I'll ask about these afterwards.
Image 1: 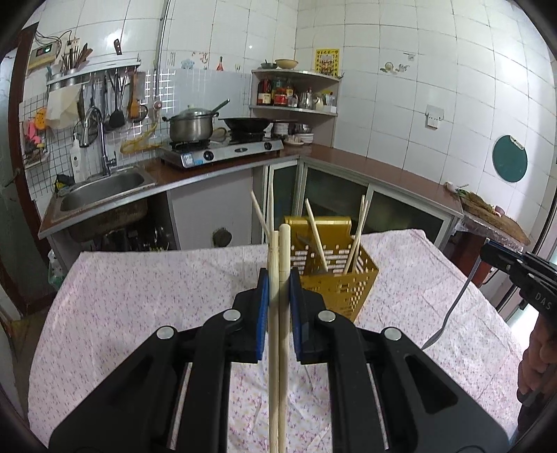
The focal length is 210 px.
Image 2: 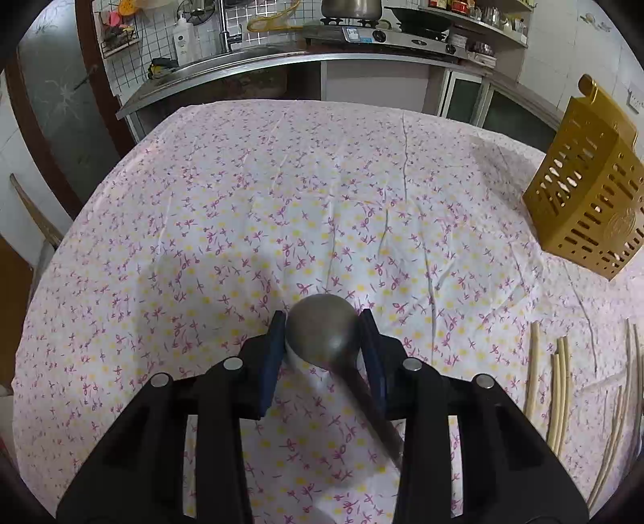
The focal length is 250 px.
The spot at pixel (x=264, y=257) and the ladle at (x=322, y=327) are 2.3 inches apart.
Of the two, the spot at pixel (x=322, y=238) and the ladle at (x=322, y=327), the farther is the spot at pixel (x=322, y=238).
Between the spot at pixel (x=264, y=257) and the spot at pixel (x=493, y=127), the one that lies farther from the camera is the spot at pixel (x=493, y=127).
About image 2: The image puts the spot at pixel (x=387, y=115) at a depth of 10.4 inches.
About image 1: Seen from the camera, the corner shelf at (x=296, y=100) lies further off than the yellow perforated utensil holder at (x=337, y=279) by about 50.6 inches.
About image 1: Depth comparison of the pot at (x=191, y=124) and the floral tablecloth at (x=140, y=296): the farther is the pot.
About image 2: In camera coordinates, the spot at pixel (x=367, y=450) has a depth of 3.4 inches.
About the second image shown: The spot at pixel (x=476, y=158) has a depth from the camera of 8.6 inches.
